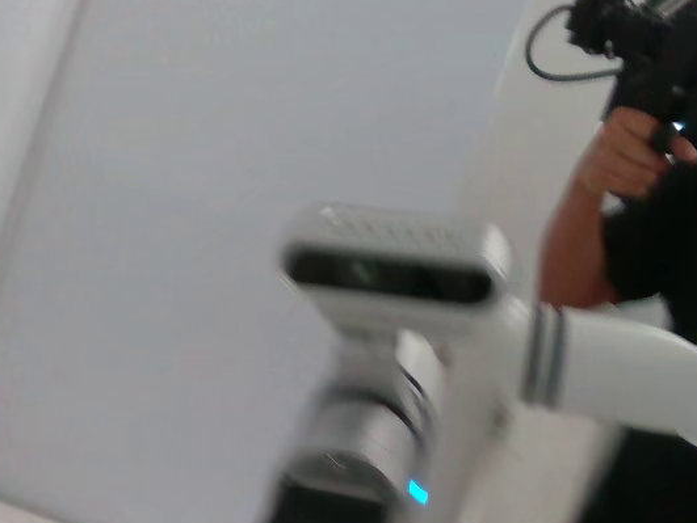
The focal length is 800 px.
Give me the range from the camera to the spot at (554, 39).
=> 1.772 metres
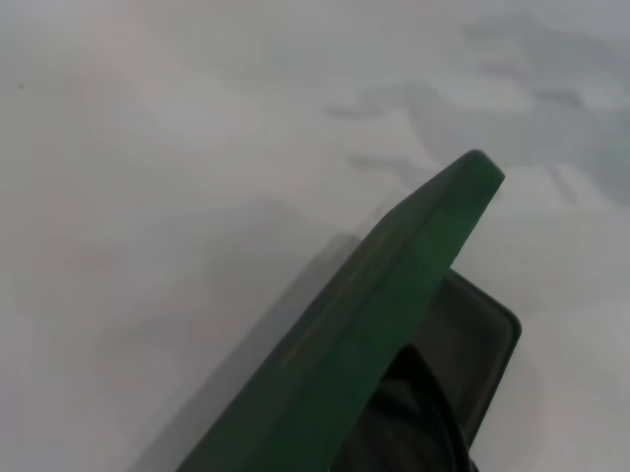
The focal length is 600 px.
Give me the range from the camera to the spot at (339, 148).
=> 0.328 metres
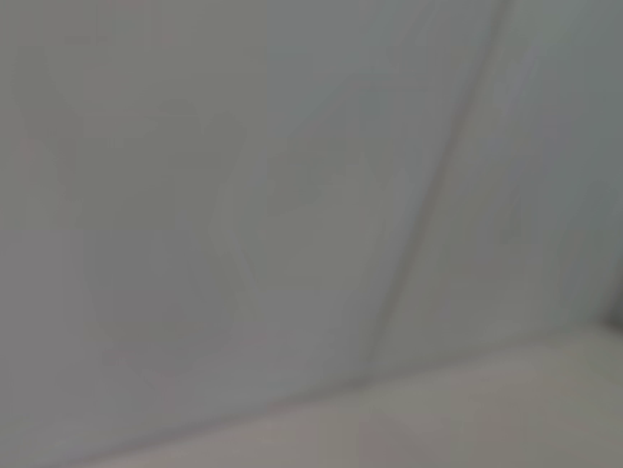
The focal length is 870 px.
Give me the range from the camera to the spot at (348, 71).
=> 0.413 metres
